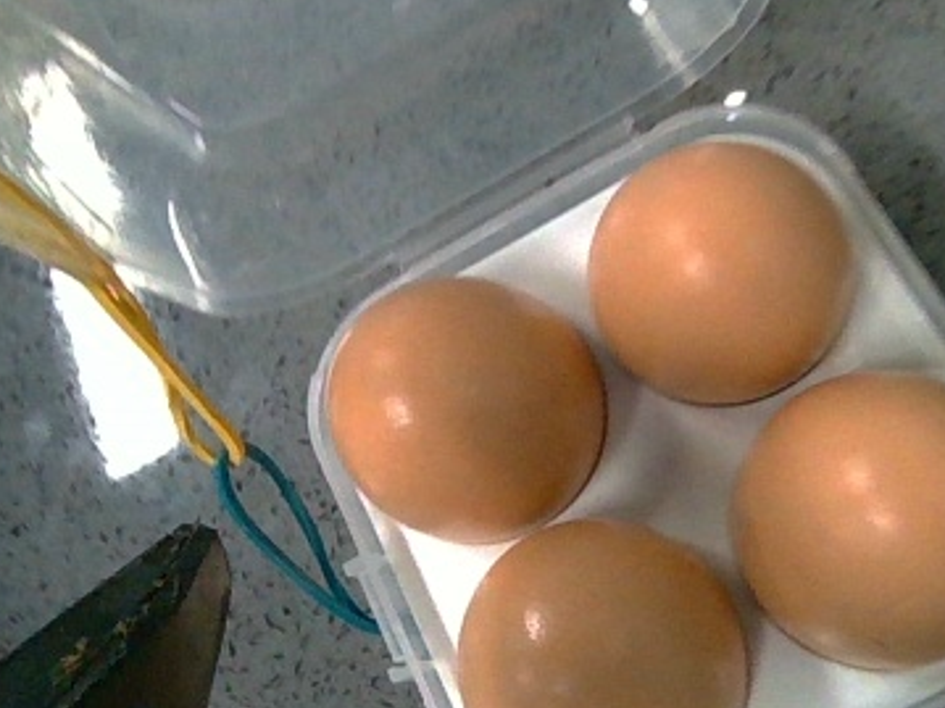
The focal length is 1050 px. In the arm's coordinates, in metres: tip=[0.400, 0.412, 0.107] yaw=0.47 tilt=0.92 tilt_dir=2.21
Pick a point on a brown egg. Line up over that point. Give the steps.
Brown egg: at (606, 664)
Where the gripper would land: (675, 609)
Offset right in the image ~ -0.009 m
Offset up in the image ~ -0.008 m
Image right, in the arm's axes = (cos(yaw), sin(yaw)) = (cos(0.47), sin(0.47)) = (0.892, 0.453)
Image up, in the arm's axes = (-sin(yaw), cos(yaw)) = (-0.453, 0.892)
Move = offset right * image right + offset up * image up = -0.009 * (0.892, 0.453) + (-0.008) * (-0.453, 0.892) = (-0.004, -0.011) m
Target = tip + move = (0.400, 0.412) + (-0.004, -0.011) = (0.396, 0.401) m
Distance to move = sqrt((-0.004)**2 + (-0.011)**2) = 0.012 m
Already lined up (within 0.02 m)? 0.012 < 0.02, so yes
